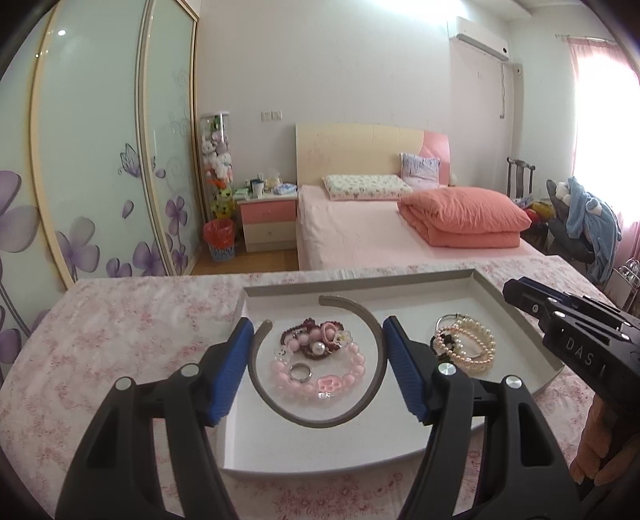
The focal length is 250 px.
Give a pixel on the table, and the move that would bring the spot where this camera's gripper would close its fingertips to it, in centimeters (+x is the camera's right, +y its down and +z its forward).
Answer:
[120,340], offset (-25.5, 6.8, 9.6)

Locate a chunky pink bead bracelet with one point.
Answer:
(352, 374)

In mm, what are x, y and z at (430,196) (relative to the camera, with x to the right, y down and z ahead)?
(590, -342, 1182)

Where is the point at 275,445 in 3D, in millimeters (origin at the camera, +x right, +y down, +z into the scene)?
(-34, 144, 150)

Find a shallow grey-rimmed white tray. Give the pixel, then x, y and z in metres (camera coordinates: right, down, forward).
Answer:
(520, 320), at (0.247, 0.073, 0.219)

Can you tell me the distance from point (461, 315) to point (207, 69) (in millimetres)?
2424

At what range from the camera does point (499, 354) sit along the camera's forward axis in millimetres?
211

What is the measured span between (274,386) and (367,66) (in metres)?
2.406

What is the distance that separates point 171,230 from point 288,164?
1.143 m

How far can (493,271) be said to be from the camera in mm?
369

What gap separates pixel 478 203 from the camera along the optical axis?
1.068 m

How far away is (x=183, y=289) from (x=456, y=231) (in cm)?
114.2

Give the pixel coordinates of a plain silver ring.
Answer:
(300,372)

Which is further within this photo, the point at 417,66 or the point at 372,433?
the point at 417,66

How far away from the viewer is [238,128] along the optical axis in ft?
5.974

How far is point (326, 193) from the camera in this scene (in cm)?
187.5

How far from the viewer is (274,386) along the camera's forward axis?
20.1 centimetres

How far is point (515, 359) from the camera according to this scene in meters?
0.199

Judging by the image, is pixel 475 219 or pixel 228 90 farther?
pixel 228 90

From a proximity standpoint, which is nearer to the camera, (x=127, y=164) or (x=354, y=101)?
(x=127, y=164)

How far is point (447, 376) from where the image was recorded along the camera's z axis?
0.068 metres
